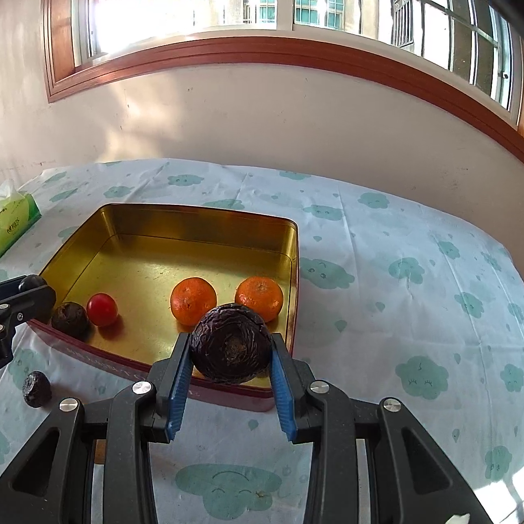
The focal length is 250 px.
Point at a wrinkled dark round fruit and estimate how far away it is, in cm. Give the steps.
Pixel: (231, 338)
Edge pixels: (212, 309), (247, 380)
Size in pixels = √((247 − 212)² + (380 − 309)²) = 79 px
Actual size ≈ 3.6 cm
Distance = focal length × actual size / size in pixels = 250 × 3.6 / 79 = 11.4 cm
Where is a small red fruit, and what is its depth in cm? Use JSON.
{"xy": [101, 307], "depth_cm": 20.1}
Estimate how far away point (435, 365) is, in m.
0.173
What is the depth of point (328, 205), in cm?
36.2
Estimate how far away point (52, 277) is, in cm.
21.3
